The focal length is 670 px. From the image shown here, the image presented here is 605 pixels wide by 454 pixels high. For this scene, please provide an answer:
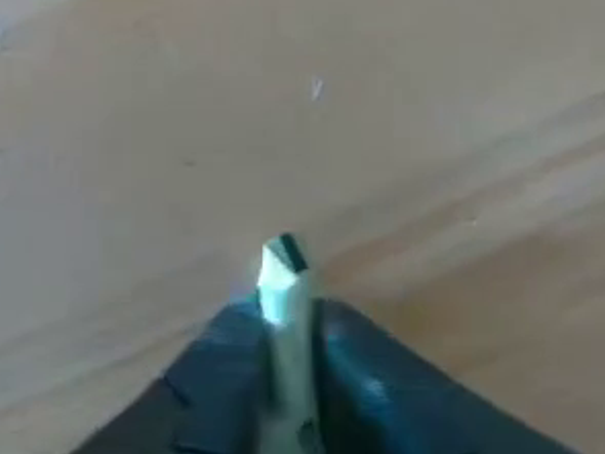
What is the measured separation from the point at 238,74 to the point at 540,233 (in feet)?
0.17

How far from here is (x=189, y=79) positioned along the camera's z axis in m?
0.10

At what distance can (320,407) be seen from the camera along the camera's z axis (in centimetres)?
9.8

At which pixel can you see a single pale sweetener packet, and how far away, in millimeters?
[281,282], 103 millimeters

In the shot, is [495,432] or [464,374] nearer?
[495,432]

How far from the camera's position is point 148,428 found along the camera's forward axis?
2.50 inches

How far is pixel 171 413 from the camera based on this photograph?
67 mm

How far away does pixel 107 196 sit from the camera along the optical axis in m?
0.10

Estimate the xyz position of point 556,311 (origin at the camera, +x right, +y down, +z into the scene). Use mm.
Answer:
(40, 13, 109)

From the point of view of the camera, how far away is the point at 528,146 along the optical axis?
10.6 centimetres

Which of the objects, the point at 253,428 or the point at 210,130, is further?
the point at 210,130

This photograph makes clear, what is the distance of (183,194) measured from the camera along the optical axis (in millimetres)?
103

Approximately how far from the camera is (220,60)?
101 mm

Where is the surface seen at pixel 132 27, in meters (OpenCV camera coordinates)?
(-0.026, -0.031, 0.100)

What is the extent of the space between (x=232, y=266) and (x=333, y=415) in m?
0.03
